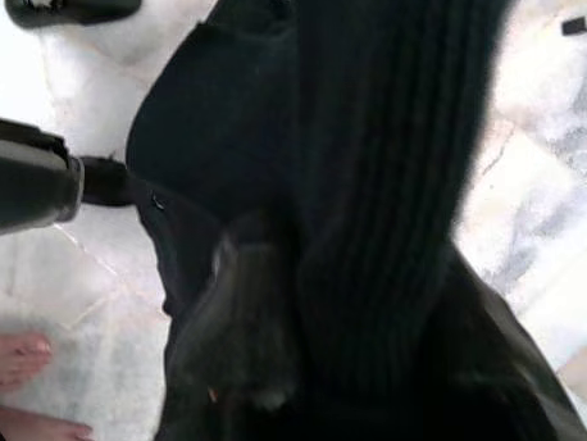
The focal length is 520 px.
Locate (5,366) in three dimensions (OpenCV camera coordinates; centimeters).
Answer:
(-35.5, 18.0, 61.9)

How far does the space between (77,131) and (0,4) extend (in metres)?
0.20

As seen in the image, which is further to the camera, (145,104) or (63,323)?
(63,323)

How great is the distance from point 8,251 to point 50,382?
0.19 meters

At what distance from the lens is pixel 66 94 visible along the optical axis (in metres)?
0.69

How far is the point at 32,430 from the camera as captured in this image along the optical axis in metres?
0.67

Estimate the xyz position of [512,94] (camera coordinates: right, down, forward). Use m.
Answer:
(0.341, -0.198, 0.818)

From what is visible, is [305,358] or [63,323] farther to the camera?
[63,323]

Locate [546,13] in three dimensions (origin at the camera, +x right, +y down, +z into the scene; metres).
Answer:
(0.399, -0.328, 0.822)

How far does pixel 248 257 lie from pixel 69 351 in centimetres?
74.0

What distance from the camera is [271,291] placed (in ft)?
0.21

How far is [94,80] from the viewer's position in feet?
2.28

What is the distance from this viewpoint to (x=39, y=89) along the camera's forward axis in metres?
0.68

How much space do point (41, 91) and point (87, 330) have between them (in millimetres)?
340

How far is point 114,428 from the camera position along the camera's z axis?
2.416 feet

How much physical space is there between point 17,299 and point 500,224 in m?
0.72

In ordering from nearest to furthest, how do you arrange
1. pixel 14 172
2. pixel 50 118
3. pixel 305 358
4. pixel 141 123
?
pixel 305 358, pixel 141 123, pixel 14 172, pixel 50 118

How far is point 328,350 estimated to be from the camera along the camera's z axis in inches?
2.45

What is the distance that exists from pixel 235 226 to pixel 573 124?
0.89 m

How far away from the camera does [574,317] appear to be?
85.1cm

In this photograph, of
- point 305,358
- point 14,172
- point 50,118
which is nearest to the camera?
point 305,358

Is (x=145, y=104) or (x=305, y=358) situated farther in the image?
(x=145, y=104)

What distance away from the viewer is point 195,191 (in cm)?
11.5
